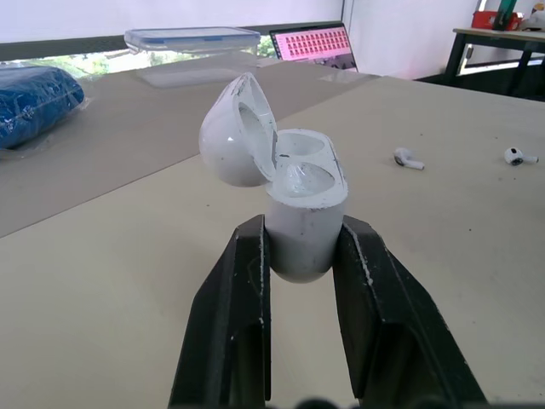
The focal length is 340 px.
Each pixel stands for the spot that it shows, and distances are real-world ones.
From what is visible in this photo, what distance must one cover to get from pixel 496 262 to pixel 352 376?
0.168 metres

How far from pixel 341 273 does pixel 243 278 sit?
27 millimetres

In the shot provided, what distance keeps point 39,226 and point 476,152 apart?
1.240 ft

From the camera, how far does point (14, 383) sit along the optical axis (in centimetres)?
12.7

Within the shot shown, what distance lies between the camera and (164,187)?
0.852 ft

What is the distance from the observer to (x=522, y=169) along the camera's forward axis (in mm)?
306

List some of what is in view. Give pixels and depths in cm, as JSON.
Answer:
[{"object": "earbud case", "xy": [299, 213], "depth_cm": 7.4}]

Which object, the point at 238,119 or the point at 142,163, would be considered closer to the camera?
the point at 238,119

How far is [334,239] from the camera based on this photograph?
84 mm

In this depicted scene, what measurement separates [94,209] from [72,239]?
33 millimetres

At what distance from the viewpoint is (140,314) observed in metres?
0.157

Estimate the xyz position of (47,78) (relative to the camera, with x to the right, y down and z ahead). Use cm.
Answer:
(-23.0, -13.0, 33.6)

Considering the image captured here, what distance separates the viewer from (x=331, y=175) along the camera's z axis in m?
0.084

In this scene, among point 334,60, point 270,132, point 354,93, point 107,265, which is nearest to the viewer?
point 270,132

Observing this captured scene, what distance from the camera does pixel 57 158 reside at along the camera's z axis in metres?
0.290

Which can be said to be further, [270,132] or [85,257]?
[85,257]

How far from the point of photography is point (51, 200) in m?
0.235

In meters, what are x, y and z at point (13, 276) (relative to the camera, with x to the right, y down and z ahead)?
(-0.136, 0.036, 0.173)
